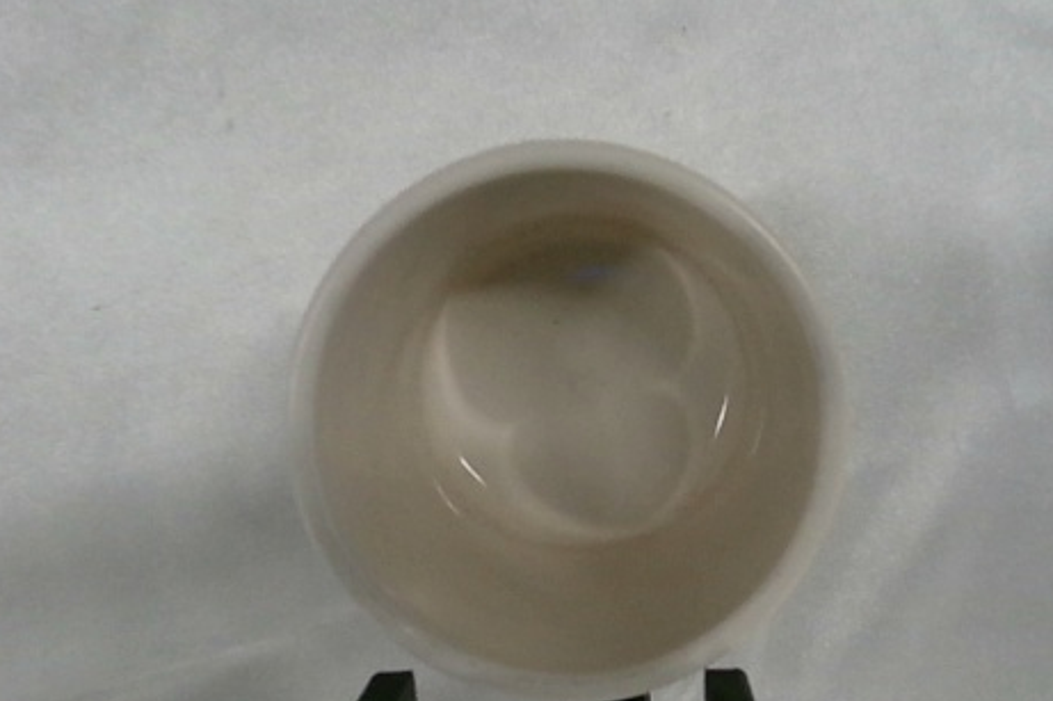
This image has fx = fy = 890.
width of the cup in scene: 4.2 in.
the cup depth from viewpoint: 8.8 in.
